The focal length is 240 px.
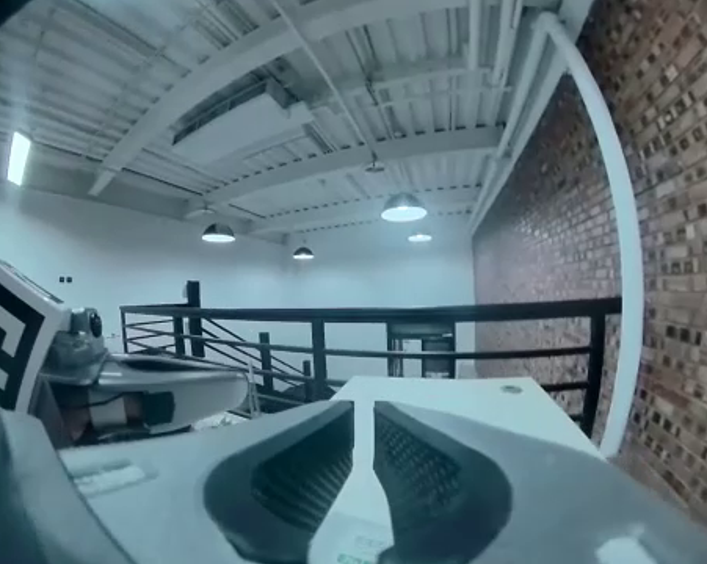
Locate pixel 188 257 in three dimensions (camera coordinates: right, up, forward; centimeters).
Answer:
(-336.7, 50.1, 432.3)

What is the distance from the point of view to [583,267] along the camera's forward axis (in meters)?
1.12

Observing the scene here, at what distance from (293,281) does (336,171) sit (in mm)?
4236

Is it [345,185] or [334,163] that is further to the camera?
[345,185]

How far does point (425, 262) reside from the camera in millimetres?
5742

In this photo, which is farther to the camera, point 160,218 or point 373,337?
point 373,337

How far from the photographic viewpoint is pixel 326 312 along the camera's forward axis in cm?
122.3

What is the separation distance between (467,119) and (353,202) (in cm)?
304.2

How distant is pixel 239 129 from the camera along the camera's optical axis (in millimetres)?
1952

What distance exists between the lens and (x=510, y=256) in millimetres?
2694

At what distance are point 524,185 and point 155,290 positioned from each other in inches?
225.75

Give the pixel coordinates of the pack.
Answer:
(350, 556)

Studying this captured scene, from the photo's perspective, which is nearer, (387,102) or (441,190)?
(387,102)

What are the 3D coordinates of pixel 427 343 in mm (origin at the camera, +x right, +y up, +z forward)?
(2202, -1862, 6776)

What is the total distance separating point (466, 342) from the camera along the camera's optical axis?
241.84 inches

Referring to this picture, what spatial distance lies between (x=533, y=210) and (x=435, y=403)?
2.20 metres

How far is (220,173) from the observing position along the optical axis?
335.2 cm

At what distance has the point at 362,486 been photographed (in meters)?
0.30
